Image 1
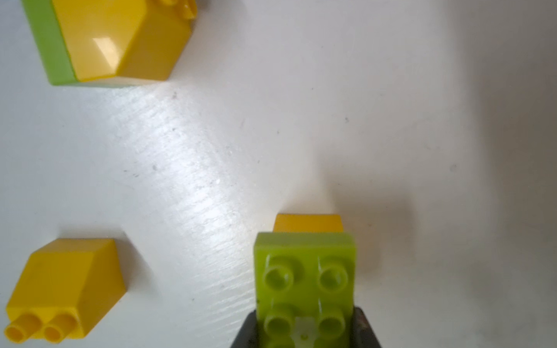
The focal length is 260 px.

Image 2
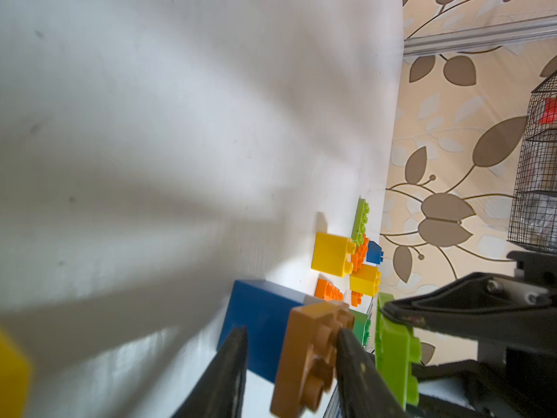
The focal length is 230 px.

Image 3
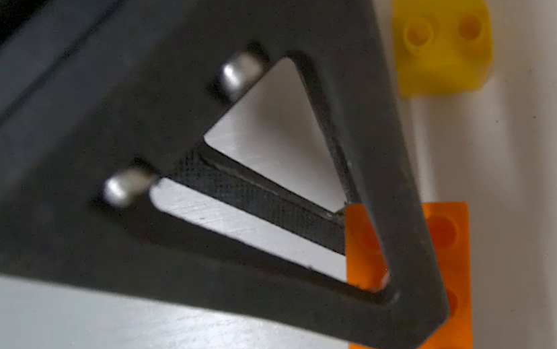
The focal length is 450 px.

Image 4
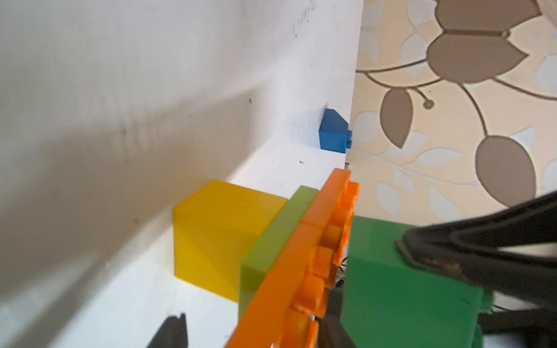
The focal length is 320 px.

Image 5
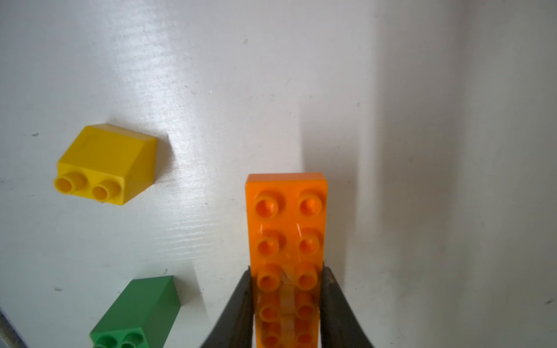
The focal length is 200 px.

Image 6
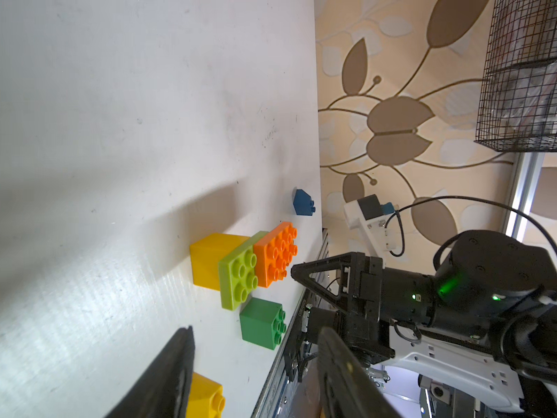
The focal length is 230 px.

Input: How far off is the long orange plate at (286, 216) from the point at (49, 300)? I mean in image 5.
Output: 8.3 inches
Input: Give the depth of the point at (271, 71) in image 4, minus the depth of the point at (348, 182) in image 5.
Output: 1.7 inches
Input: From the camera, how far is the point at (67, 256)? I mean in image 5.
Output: 5.6 inches
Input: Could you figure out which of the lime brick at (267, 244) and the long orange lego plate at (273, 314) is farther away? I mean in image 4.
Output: the lime brick
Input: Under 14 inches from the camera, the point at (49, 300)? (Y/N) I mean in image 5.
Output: Y
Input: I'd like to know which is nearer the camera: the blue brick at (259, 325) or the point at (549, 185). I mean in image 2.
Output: the blue brick at (259, 325)
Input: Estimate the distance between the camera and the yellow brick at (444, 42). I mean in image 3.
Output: 5.7 inches
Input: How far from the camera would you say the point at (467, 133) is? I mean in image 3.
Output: 6.4 inches
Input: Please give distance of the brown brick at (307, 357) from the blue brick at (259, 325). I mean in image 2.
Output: 1.4 inches
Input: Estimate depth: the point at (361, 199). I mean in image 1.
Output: 5.0 inches
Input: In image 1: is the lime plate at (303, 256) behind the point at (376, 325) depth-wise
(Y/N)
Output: N
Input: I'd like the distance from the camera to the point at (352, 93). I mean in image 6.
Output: 23.5 inches
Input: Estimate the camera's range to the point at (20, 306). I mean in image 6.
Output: 3.3 inches
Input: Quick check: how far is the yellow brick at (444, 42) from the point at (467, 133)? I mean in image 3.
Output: 1.4 inches
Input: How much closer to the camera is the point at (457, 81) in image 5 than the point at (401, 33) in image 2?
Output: 16.1 inches
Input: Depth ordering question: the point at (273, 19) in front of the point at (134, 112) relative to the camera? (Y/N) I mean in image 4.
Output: N
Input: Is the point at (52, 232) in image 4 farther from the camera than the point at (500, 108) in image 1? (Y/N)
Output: N
